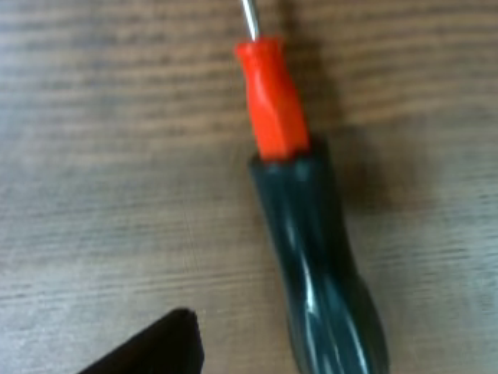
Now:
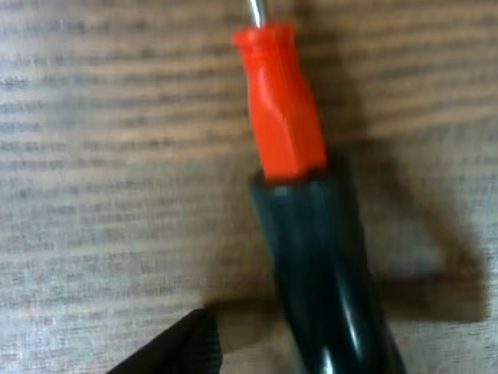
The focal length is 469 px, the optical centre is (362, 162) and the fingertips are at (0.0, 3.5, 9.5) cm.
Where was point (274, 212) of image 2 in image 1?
[268, 186]
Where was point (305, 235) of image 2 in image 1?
[293, 204]
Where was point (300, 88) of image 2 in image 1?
[287, 88]
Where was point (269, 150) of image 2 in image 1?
[263, 137]
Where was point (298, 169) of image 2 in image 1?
[286, 151]
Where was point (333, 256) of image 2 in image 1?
[315, 221]
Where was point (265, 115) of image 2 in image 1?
[260, 110]
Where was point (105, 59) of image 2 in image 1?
[132, 65]
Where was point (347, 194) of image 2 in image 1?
[327, 172]
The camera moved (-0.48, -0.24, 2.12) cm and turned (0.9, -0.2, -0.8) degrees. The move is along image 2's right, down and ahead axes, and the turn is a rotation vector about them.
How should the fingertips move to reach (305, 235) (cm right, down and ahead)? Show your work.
In image 1: (293, 204)
Lens distortion: small
With the camera's turn undone = (293, 204) rotated by (-0.9, 0.2, 0.8) degrees = (294, 210)
Disparity in y = 210 - 235 = -25 px
Pixels from centre = 210 - 162 = 48 px
Depth = (focal length · move down - pixels from centre · move ahead) / disparity = (469 · (-0.24) - 48 · 2.12) / (-25) = (-112.56 - 101.76) / (-25) = -214.32 / (-25) = 8.6 cm
Right of the camera = (x - centre x) · depth / focal length = (305 - 362) · 8.6 / 469 = -1.0 cm
Down from the camera = (y - centre y) · depth / focal length = (235 - 162) · 8.6 / 469 = 1.3 cm
From the fingertips = (right, down, depth) - fingertips = (-1.0, 1.3, 8.6) - (0.0, 3.5, 9.5) = (-1.0, -2.2, -0.9) cm
Would the fingertips close on that exact spot? no
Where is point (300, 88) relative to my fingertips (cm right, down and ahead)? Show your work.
In image 1: (287, 88)
Lens distortion: small
With the camera's turn undone = (287, 88) rotated by (-0.9, 0.2, 0.8) degrees = (290, 95)
Disparity in x = 290 - 300 = -10 px
Pixels from centre = 290 - 362 = -72 px
Depth = (focal length · move right - pixels from centre · move ahead) / disparity = (469 · (-0.48) - (-72) · 2.12) / (-10) = (-225.12 - (-152.64)) / (-10) = -72.48 / (-10) = 7.2 cm
Right of the camera = (x - centre x) · depth / focal length = (300 - 362) · 7.2 / 469 = -1.0 cm
Down from the camera = (y - centre y) · depth / focal length = (88 - 162) · 7.2 / 469 = -1.1 cm
From the fingertips = (right, down, depth) - fingertips = (-1.0, -1.1, 7.2) - (0.0, 3.5, 9.5) = (-1.0, -4.6, -2.3) cm
Would the fingertips close on that exact spot? no
